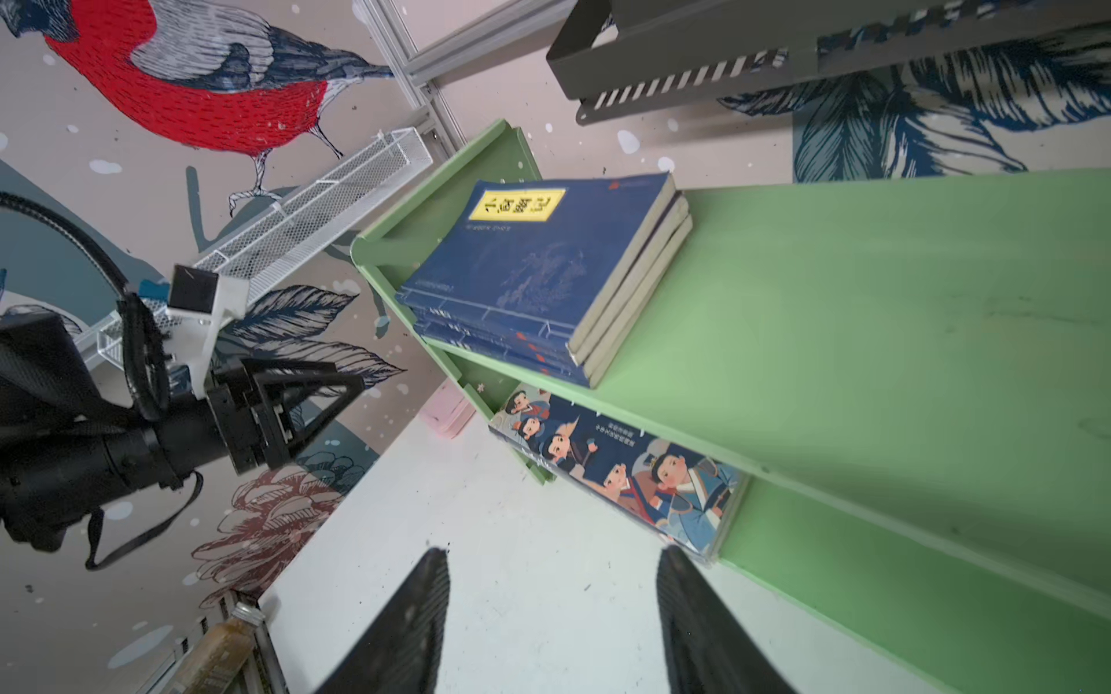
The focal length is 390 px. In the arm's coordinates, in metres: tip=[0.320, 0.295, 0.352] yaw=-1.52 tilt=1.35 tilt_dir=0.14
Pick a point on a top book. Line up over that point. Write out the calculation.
Top book: pixel (526, 268)
Spot straight below the gripper: (627, 645)
Gap right in the image ≈ -0.025 m
Gap up in the image ≈ 0.180 m
Image right, in the arm's axes = (cos(yaw), sin(yaw)) = (cos(-1.52), sin(-1.52)) = (0.051, -0.999)
Image up, in the arm's axes = (-sin(yaw), cos(yaw)) = (0.999, 0.051)
Move = gap right × image right + gap up × image up = -0.025 × (0.051, -0.999) + 0.180 × (0.999, 0.051) = (0.179, 0.034) m
Goal = tip + move = (0.320, 0.295) + (0.179, 0.034) = (0.499, 0.329) m
Length of the move = √(0.179² + 0.034²) = 0.182 m
Lined up to begin with (within 0.02 m)? 0.182 ≥ 0.02, so no
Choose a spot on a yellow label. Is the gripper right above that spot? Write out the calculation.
Yellow label: pixel (503, 206)
Spot straight below the gripper: (627, 645)
Gap right in the image ≈ -0.044 m
Gap up in the image ≈ 0.270 m
Image right, in the arm's axes = (cos(yaw), sin(yaw)) = (cos(-1.52), sin(-1.52)) = (0.051, -0.999)
Image up, in the arm's axes = (-sin(yaw), cos(yaw)) = (0.999, 0.051)
Move = gap right × image right + gap up × image up = -0.044 × (0.051, -0.999) + 0.270 × (0.999, 0.051) = (0.267, 0.058) m
Goal = tip + move = (0.320, 0.295) + (0.267, 0.058) = (0.587, 0.353) m
Length of the move = √(0.267² + 0.058²) = 0.273 m
Lined up (within 0.02 m)? 0.273 ≥ 0.02, so no
